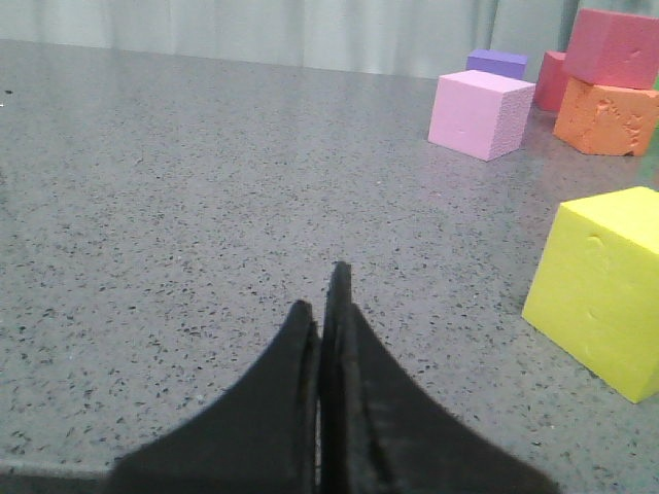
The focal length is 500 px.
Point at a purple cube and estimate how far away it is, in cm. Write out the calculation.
Pixel: (505, 64)
Opposite edges: (467, 57), (524, 67)
Size in the image = √((524 - 467)² + (67 - 57)²) = 58 px
Real size ≈ 6.0 cm
Depth = focal length · real size / size in the image = 500 · 6.0 / 58 = 51.7 cm
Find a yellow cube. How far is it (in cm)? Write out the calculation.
Pixel: (593, 295)
Opposite edges: (590, 198), (590, 368)
Size in the image = 368 - 198 = 170 px
Real size ≈ 7.3 cm
Depth = focal length · real size / size in the image = 500 · 7.3 / 170 = 21.5 cm
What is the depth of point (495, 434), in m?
0.18
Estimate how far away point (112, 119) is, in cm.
45.0
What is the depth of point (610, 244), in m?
0.20
